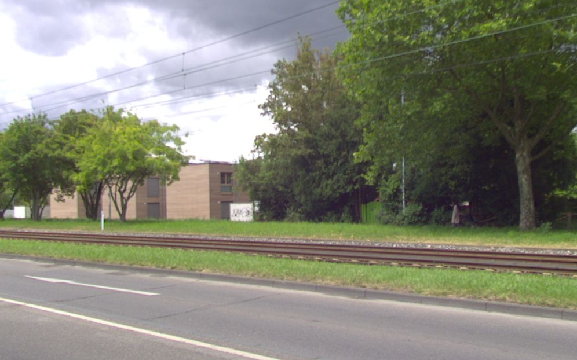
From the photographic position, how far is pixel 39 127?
45.0 m

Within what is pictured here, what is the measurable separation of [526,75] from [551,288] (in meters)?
17.0

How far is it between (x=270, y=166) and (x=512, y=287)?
3395 cm

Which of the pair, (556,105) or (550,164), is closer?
(556,105)

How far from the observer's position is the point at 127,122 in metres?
38.5

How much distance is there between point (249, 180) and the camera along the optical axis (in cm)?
4319

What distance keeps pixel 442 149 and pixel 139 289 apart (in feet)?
63.8

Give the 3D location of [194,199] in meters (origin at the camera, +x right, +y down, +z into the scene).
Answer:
(-9.56, 1.95, 58.40)

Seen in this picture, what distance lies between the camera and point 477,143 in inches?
1178

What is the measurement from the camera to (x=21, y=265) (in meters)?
15.3

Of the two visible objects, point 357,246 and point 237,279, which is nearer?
point 237,279

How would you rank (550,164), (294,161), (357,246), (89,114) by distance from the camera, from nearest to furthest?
(357,246)
(550,164)
(294,161)
(89,114)

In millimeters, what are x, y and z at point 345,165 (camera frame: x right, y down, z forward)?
(3818, -914, 38945)

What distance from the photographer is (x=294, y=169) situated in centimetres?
4117

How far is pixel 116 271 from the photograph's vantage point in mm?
13654

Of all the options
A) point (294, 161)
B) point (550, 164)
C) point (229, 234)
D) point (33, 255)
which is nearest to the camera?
point (33, 255)

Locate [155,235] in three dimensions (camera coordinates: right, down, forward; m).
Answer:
(-7.03, 2.87, 30.16)

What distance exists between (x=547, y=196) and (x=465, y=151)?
5.59 meters

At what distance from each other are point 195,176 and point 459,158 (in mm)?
34786

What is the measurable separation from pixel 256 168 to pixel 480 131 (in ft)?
58.6

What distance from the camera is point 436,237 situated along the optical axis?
22724mm

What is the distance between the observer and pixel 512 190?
102 feet
